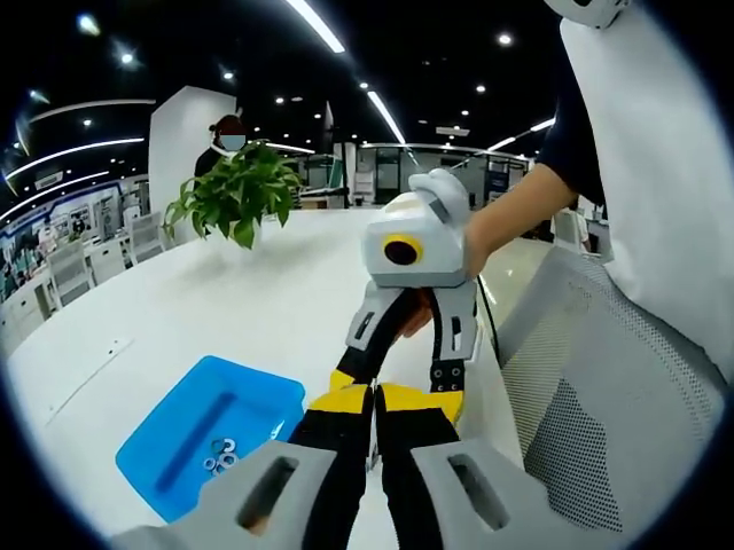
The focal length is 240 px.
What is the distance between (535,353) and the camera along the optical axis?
244 millimetres

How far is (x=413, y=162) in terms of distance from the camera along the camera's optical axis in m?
4.990

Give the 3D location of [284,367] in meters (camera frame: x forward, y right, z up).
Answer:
(0.269, -0.106, -0.111)

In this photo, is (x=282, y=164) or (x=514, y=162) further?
(x=514, y=162)

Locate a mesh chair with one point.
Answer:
[596, 390]

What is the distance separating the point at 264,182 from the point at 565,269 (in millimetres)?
632

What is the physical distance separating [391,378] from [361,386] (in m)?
0.163

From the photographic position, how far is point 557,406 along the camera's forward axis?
171 mm

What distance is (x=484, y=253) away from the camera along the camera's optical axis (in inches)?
8.71

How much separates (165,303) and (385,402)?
552mm

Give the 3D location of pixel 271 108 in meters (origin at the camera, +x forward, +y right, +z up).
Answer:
(3.379, -1.849, 3.092)

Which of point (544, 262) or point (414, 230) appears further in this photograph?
point (544, 262)

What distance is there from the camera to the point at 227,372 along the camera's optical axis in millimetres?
198

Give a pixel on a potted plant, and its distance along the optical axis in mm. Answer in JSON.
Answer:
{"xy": [236, 195], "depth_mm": 455}

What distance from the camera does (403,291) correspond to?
197 millimetres

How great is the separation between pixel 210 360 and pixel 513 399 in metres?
0.344

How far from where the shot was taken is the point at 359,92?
3.347 metres

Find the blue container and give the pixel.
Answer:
(172,441)

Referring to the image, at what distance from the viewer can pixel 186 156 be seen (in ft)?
6.870
